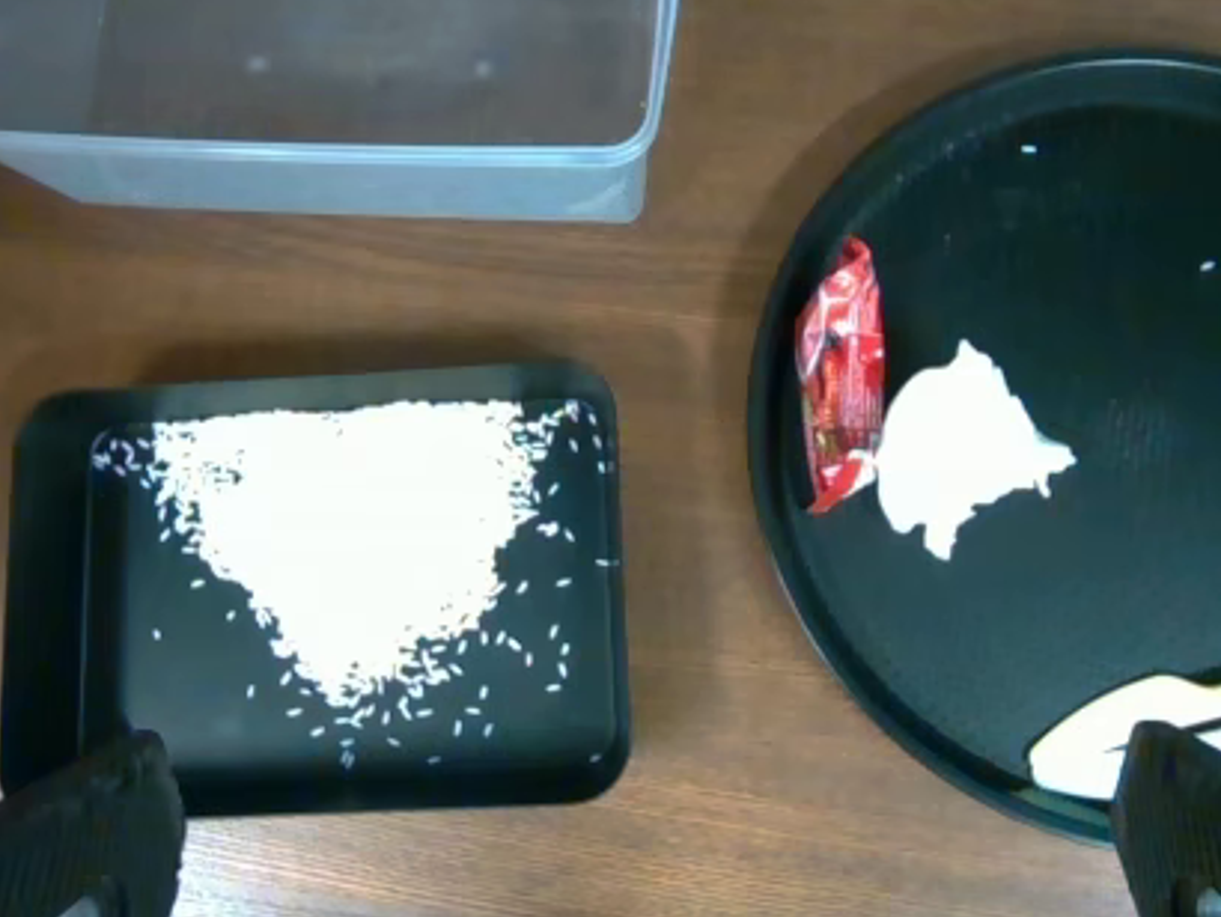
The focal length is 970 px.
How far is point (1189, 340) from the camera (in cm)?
44.9
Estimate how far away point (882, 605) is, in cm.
43.4
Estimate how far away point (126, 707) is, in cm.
44.0
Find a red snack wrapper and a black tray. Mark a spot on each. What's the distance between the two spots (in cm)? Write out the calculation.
Red snack wrapper: pixel (841, 326), depth ~ 42.2 cm
Black tray: pixel (126, 653), depth ~ 44.3 cm
Gap in the image plane ~ 35.7 cm
Depth gap = 44.3 - 42.2 = 2.1 cm
Distance = sqrt(gap in the image plane**2 + depth gap**2) = sqrt(35.7**2 + 2.1**2) = 35.8 cm
